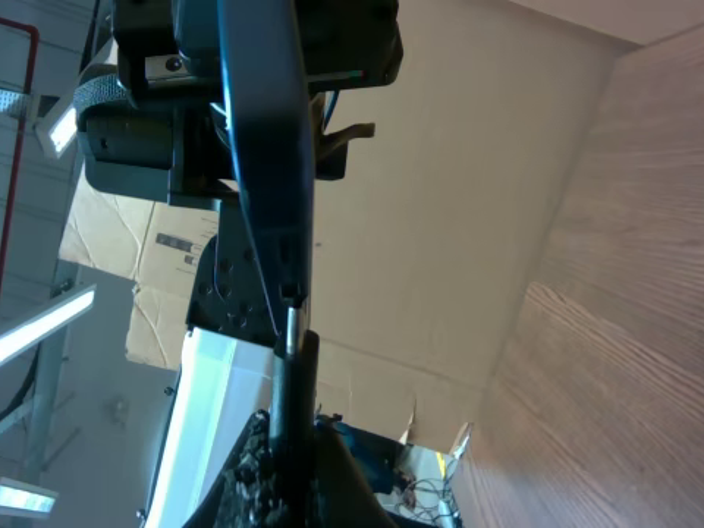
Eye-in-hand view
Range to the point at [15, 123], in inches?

approx. 132.6 in

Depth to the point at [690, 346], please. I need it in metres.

approx. 0.502 m

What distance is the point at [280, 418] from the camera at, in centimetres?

approx. 7.7 cm

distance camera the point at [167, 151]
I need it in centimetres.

approx. 23.6 cm

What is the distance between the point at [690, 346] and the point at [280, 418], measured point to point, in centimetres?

approx. 54.9 cm

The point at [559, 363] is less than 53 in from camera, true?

yes

